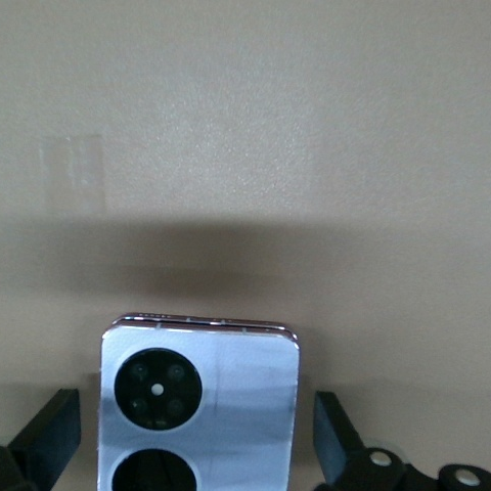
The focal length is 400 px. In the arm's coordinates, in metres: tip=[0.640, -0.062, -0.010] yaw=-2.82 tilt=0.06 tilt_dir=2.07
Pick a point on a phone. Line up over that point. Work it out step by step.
Phone: at (229, 398)
Where the gripper would land: (198, 399)
Offset right in the picture ≈ 0.012 m
Offset up in the picture ≈ 0.012 m
Picture right, in the arm's axes = (cos(yaw), sin(yaw)) = (cos(-2.82), sin(-2.82)) = (-0.949, -0.316)
Picture up, in the arm's axes = (-sin(yaw), cos(yaw)) = (0.316, -0.949)
Move = offset right × picture right + offset up × picture up = 0.012 × (-0.949, -0.316) + 0.012 × (0.316, -0.949) = (-0.008, -0.015) m
New position = tip + move = (0.640, -0.062) + (-0.008, -0.015) = (0.632, -0.077) m
Length of the move = √((-0.008)² + (-0.015)²) = 0.017 m
Already lined up (within 0.02 m)? 0.017 < 0.02, so yes
